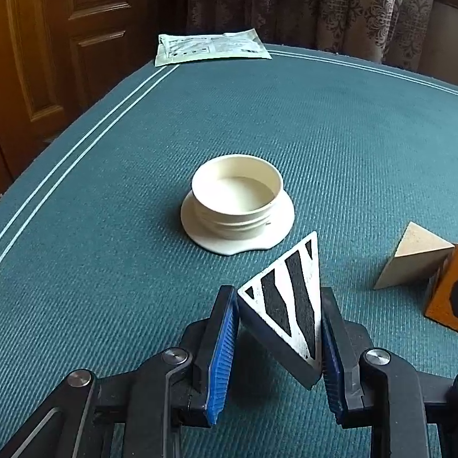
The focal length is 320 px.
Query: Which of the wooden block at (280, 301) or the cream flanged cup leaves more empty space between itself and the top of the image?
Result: the wooden block
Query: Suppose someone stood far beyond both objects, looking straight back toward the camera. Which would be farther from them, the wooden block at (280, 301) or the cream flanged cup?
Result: the wooden block
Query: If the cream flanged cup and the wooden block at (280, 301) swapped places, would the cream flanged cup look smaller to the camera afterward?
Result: no
